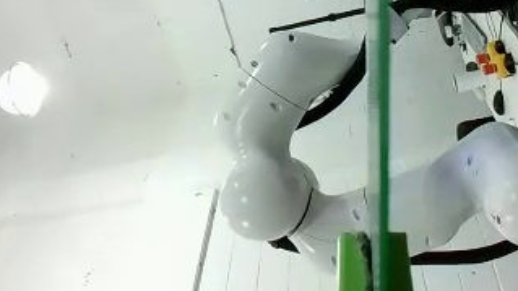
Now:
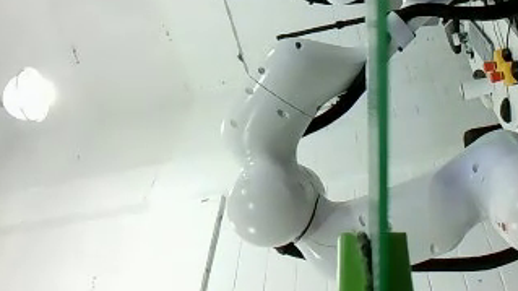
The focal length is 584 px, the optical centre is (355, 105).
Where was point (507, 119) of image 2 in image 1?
[500, 111]
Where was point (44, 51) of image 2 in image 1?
[36, 45]
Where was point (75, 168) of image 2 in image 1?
[68, 162]
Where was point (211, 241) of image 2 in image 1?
[205, 234]
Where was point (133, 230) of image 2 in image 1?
[127, 224]
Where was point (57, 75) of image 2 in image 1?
[49, 69]
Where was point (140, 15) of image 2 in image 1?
[132, 8]
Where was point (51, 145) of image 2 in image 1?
[43, 140]
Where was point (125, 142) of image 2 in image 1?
[118, 136]
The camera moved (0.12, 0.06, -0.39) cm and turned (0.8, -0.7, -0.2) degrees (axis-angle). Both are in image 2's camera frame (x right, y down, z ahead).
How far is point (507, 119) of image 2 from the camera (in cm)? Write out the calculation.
In image 1: (500, 111)
Lens distortion: small
Without the rotation = (500, 111) rotated by (-0.8, 0.7, 0.2) degrees = (508, 120)
Shift in x = 508 − 507 = 1 px, too small to triangulate
Depth by eye ≈ 235.2 cm
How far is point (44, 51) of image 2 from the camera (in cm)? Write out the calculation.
In image 1: (36, 45)
Lens distortion: too large to triangulate
Depth by eye ≈ 499.5 cm
